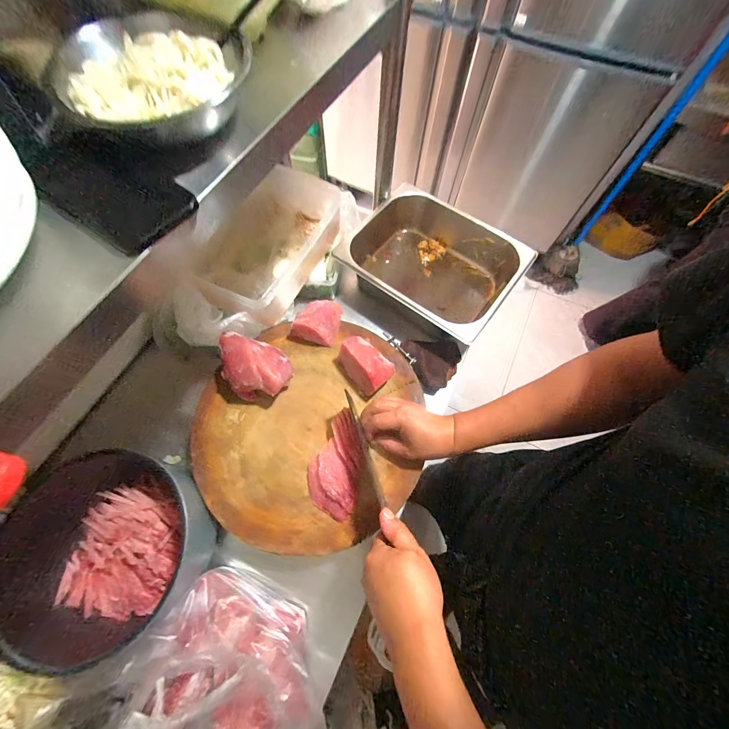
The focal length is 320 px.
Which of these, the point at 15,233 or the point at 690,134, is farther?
the point at 690,134

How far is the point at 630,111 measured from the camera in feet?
3.668

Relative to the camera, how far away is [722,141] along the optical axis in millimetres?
1275

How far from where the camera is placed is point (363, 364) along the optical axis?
0.503m

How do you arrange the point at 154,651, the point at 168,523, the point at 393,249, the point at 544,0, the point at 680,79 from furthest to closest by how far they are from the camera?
the point at 680,79, the point at 544,0, the point at 393,249, the point at 168,523, the point at 154,651

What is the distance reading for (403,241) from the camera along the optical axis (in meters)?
0.750

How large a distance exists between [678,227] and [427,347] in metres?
1.829

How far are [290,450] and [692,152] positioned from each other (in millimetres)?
1906

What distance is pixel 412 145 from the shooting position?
5.180ft

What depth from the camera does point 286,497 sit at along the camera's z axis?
0.477 m

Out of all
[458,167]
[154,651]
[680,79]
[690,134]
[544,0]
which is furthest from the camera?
[458,167]

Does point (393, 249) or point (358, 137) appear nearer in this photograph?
point (393, 249)

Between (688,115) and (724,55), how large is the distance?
16.0 centimetres

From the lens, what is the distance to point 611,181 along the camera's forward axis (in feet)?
4.578

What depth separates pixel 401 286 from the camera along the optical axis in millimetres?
711

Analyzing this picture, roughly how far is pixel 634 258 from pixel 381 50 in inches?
74.80

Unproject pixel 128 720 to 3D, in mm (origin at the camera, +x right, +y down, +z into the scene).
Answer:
(-184, 278, 251)

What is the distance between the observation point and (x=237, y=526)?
0.457m

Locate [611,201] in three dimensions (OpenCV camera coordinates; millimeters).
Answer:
(1129, -746, 1470)

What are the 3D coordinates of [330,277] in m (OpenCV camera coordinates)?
(-0.069, -0.178, 0.657)

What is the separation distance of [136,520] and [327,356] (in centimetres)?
38.2

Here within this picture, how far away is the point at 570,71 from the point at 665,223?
0.953 metres

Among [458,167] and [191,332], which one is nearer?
[191,332]
